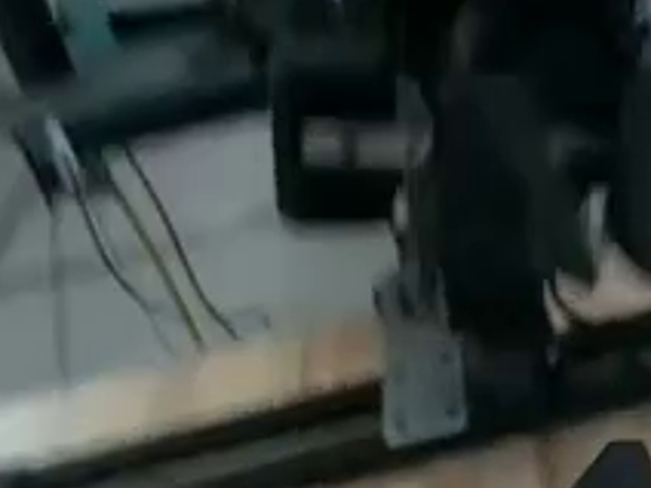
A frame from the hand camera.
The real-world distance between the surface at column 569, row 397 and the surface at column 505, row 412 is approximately 3.9 centimetres.
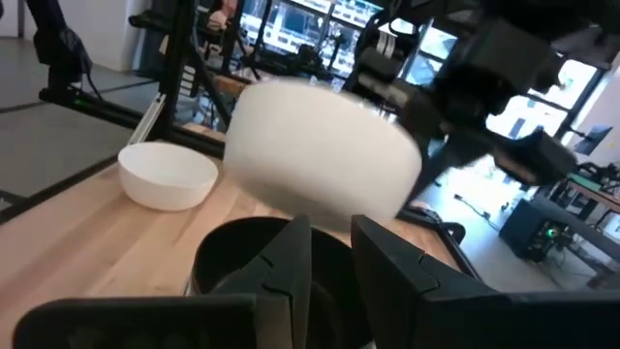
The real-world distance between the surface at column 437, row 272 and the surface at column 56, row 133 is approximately 286.2 centimetres.
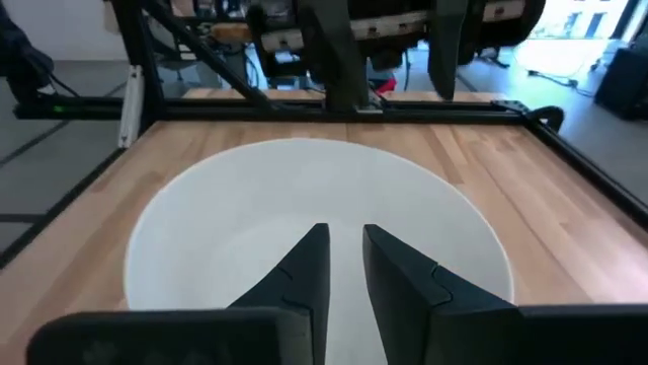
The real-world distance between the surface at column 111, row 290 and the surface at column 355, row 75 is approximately 31.2 centimetres.
